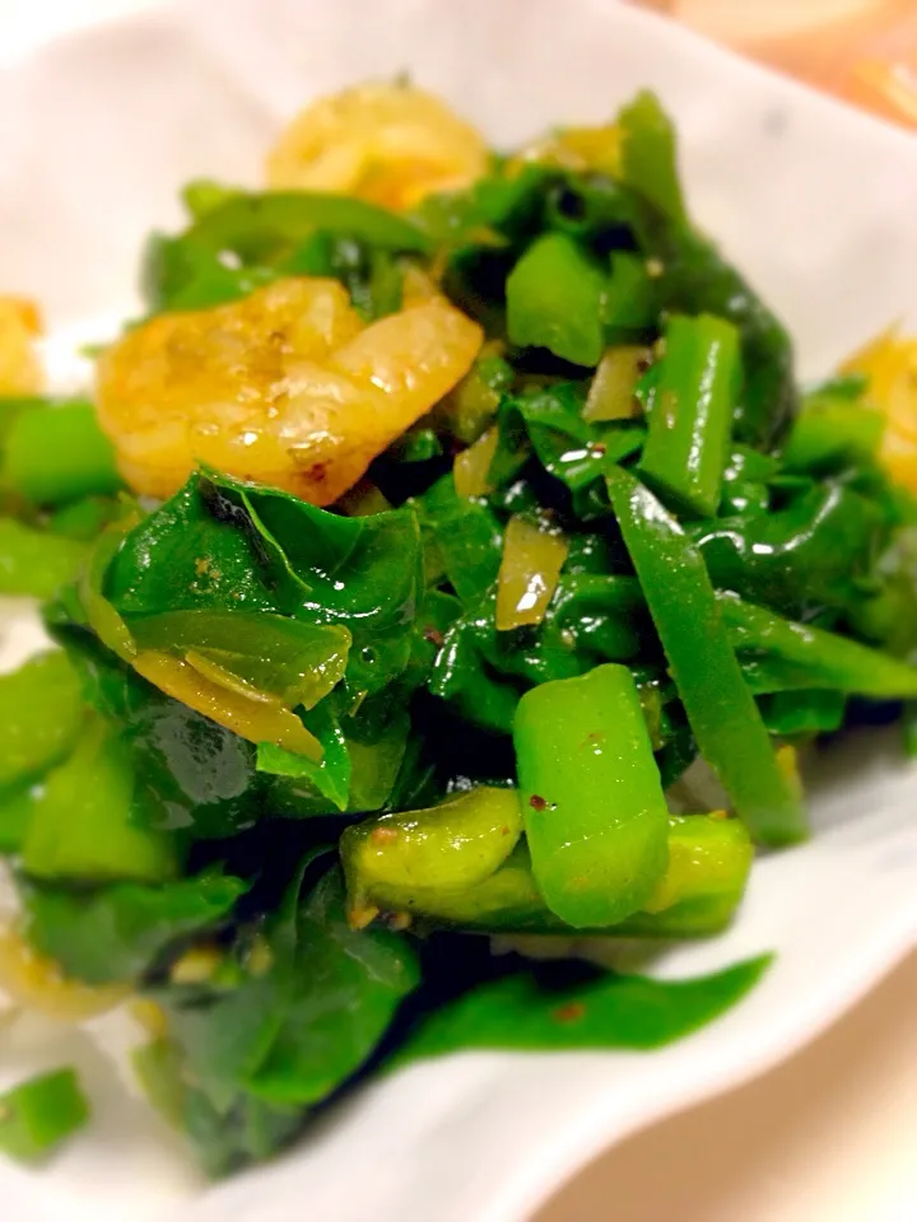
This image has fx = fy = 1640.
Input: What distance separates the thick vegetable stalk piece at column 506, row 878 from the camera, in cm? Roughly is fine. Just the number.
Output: 17
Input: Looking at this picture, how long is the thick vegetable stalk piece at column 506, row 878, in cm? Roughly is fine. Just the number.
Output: 4
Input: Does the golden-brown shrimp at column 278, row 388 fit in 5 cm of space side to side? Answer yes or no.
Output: yes
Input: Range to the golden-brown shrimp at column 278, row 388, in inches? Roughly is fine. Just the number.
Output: 7
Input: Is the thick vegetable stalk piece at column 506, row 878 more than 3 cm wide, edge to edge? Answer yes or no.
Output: no
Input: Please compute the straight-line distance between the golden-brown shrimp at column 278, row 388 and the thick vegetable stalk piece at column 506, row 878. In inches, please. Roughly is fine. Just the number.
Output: 2
